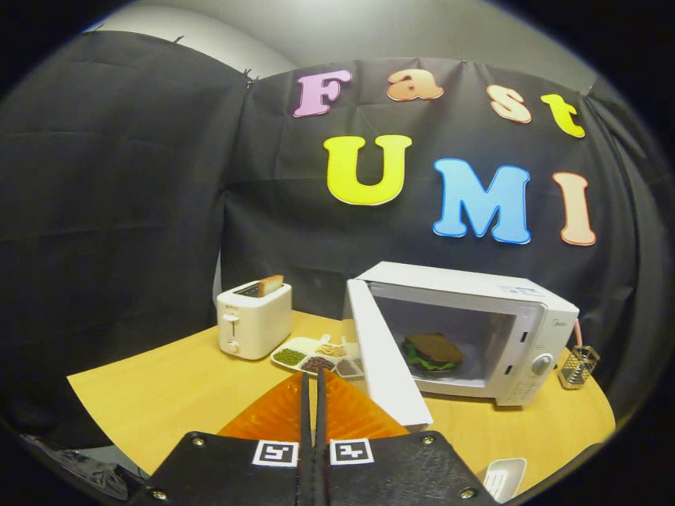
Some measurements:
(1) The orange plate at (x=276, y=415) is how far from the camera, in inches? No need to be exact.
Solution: Roughly 3in
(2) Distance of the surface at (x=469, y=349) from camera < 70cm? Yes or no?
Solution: Yes
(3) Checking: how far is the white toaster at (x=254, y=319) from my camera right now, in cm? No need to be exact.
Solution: Roughly 46cm
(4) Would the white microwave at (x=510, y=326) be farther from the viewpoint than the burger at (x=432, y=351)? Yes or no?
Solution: No
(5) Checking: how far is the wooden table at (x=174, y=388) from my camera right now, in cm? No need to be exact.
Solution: Roughly 32cm
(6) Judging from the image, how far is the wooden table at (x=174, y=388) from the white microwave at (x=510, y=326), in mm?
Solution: Roughly 591mm
